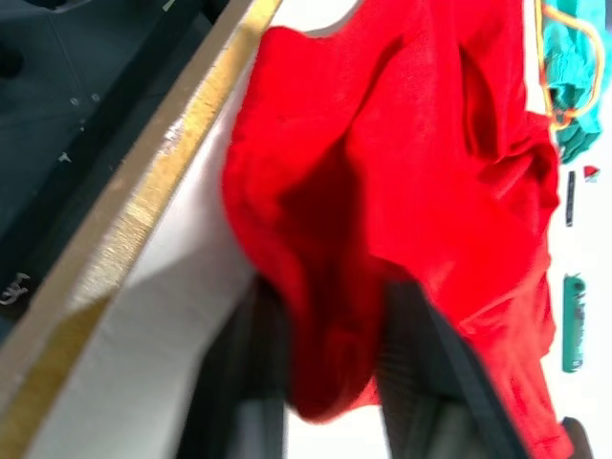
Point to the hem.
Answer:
[316, 316]

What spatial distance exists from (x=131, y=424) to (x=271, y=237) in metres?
0.050

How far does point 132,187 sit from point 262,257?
0.110 feet

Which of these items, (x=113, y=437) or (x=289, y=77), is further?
(x=289, y=77)

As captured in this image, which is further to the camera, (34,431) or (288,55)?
(288,55)

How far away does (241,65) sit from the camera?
97 mm

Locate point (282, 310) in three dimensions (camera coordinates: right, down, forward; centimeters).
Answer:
(-0.5, 1.7, 7.7)

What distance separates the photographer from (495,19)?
182 millimetres

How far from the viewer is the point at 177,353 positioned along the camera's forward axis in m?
0.085

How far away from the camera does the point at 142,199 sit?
0.084m

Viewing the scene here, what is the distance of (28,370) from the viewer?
0.068 metres

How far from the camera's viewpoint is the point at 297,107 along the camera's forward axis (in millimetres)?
103

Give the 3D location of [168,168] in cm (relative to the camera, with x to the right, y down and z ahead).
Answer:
(-3.2, -1.3, 8.7)

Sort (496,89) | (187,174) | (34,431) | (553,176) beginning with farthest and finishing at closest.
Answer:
1. (553,176)
2. (496,89)
3. (187,174)
4. (34,431)

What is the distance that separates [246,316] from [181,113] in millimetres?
51

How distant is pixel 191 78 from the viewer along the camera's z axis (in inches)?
3.80

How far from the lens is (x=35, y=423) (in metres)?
0.068
